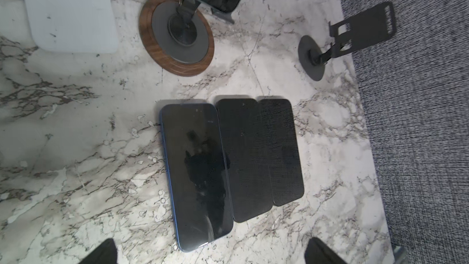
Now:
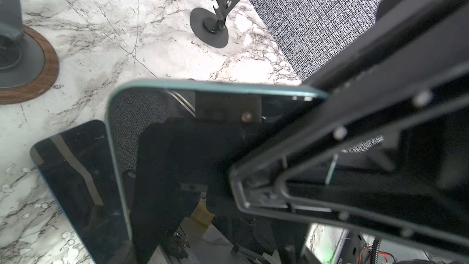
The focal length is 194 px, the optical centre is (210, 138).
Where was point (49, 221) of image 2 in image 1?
[153, 174]
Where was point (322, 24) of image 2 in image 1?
[413, 98]
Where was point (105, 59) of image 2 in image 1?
[228, 53]
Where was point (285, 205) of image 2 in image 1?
moved
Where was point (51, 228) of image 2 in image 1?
[153, 182]
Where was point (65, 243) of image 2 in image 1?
[159, 199]
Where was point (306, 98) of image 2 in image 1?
moved
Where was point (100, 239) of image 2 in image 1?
[185, 210]
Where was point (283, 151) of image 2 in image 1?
moved
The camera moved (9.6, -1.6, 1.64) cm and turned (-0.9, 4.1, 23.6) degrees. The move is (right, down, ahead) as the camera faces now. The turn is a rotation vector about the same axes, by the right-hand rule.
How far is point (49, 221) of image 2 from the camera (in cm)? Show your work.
In image 1: (153, 174)
Lens distortion: small, but non-square pixels can throw off triangulation
Depth by eye ≈ 18.0 cm
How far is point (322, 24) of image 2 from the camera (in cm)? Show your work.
In image 1: (413, 98)
Lens distortion: small, but non-square pixels can throw off triangulation
Depth by eye ≈ 45.7 cm
